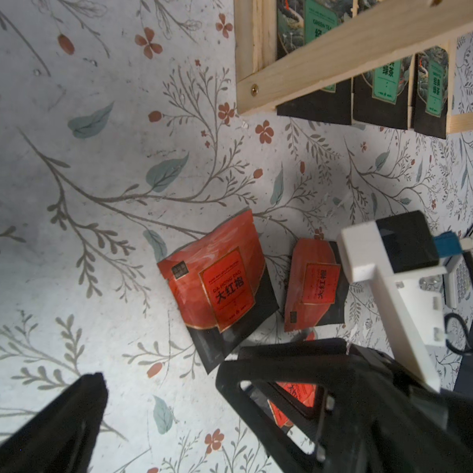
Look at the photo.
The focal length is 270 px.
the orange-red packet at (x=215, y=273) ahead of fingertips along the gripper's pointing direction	3.6 inches.
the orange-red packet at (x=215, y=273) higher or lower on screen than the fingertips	Higher.
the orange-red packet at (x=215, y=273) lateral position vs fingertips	Left: 0.3 inches.
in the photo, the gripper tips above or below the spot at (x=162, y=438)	Above.
